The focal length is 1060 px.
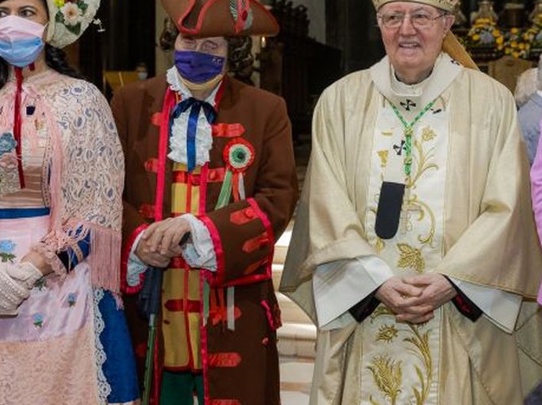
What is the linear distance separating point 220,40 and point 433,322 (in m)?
1.02

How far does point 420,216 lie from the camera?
286 cm

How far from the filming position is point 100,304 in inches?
122

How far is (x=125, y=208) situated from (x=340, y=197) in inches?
27.3

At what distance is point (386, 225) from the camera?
111 inches

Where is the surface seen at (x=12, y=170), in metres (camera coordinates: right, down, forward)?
(-0.72, -0.09, 3.01)

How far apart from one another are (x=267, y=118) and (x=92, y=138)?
520 millimetres

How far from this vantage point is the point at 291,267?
3066mm

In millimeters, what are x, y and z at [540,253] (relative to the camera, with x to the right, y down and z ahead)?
(746, 142, 2919)

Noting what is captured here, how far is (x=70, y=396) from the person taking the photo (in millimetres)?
3035

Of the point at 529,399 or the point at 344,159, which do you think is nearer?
the point at 344,159

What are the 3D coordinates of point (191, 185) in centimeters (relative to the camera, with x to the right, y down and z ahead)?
(-23, -5, 313)

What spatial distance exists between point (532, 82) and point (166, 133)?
2073mm

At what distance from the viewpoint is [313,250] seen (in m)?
2.87

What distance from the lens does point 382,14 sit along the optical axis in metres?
2.91

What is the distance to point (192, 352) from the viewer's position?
3119mm

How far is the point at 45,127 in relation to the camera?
3046mm

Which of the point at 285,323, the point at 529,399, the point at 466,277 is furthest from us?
the point at 285,323

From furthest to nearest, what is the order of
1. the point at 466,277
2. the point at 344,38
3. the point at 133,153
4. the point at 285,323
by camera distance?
the point at 344,38, the point at 285,323, the point at 133,153, the point at 466,277

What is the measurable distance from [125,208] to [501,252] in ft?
3.68

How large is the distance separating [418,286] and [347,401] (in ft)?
1.34

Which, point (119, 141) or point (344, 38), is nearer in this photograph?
point (119, 141)
